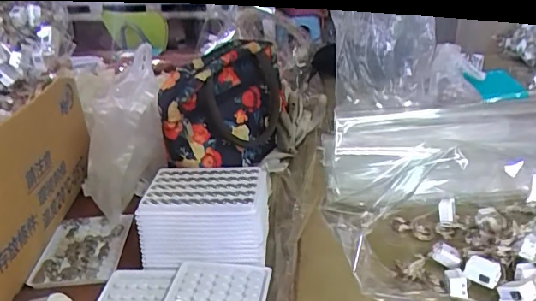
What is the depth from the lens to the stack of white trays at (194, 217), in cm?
54.2
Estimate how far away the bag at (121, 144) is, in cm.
61.5
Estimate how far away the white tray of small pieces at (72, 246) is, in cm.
57.6
